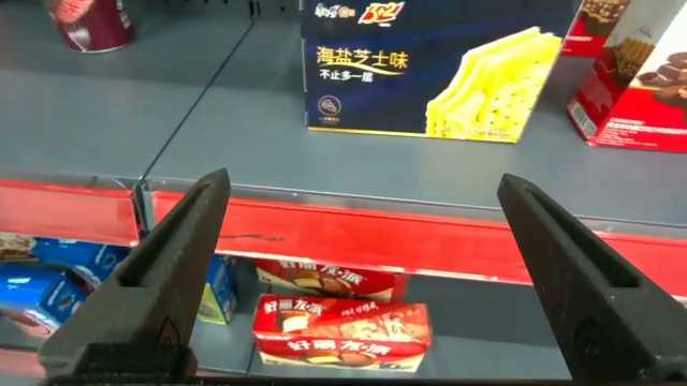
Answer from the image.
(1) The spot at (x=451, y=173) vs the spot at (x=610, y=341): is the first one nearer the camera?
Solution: No.
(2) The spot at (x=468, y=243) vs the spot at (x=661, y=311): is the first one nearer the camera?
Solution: No.
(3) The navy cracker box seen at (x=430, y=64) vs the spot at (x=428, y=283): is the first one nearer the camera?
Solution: Yes.
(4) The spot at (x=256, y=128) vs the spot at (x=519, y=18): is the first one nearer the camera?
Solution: No.
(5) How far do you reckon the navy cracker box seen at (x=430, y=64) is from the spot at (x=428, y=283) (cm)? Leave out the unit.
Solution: 46.9
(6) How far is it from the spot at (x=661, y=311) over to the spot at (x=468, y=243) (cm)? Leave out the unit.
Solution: 15.3
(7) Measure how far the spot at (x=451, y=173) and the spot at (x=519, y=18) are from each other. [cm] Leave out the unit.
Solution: 10.2
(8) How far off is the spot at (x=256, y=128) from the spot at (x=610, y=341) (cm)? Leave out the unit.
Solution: 25.5
